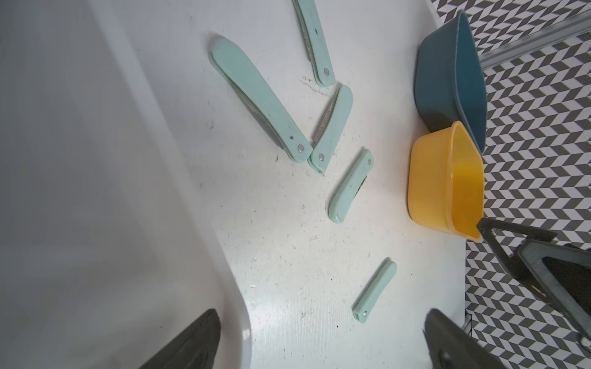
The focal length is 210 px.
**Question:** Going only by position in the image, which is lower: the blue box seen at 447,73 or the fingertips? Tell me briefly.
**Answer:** The fingertips are lower in the image.

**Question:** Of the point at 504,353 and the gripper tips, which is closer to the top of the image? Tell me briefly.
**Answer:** The gripper tips are nearer the top of the image than the point at 504,353.

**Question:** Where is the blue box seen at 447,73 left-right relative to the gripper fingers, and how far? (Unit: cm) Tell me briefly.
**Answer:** Approximately 21.2 cm to the right.

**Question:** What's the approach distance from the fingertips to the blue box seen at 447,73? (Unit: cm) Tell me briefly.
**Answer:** The blue box seen at 447,73: 31.2 cm.

